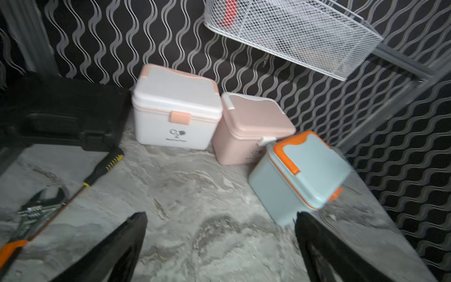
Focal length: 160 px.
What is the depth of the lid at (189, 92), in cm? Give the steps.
Real size ≈ 20.6 cm
Edges: (136, 85), (219, 97)
Apparent size = √((219 − 136)² + (97 − 85)²) = 84 px
Distance = focal length × real size ÷ apparent size = 160 × 20.6 ÷ 84 = 39.2 cm
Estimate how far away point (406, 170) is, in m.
0.598
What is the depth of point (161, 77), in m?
0.404
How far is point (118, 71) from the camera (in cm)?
47.3
